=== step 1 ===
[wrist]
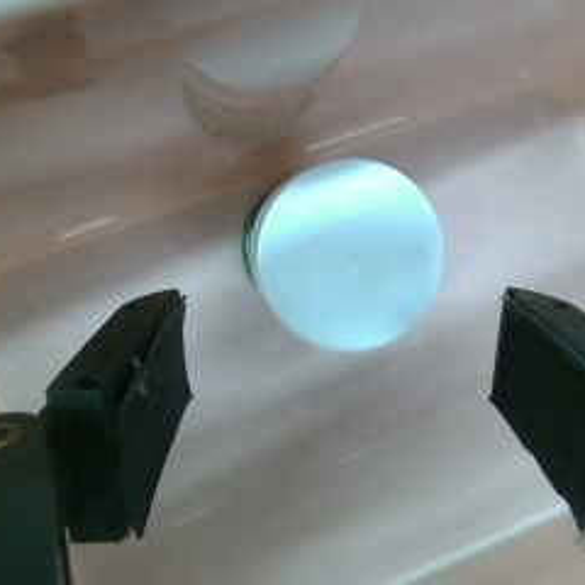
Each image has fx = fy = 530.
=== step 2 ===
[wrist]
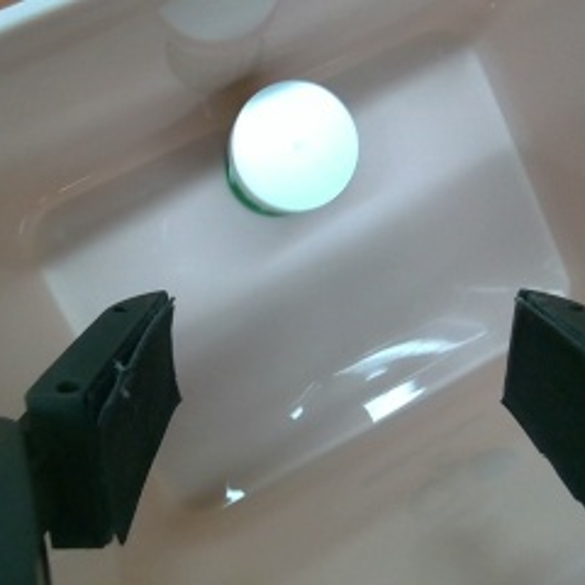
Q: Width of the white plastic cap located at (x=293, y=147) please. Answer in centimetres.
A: Around 4.1 cm
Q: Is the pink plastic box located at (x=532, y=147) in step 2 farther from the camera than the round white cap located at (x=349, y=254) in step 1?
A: Yep
